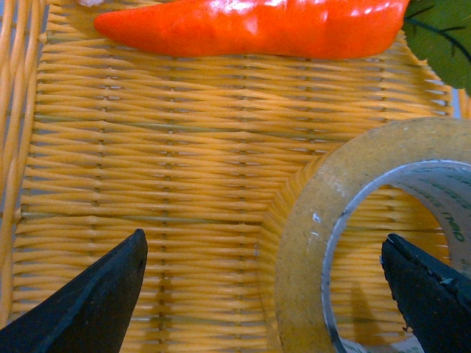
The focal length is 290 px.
Find the left/right offset of the tape at (x=309, y=243) relative to the tips of the gripper. [cm] Digits only. Count right as positive.
1.3
At what distance from the camera does the tape at (x=309, y=243) appear? [cm] Digits only.
8.7
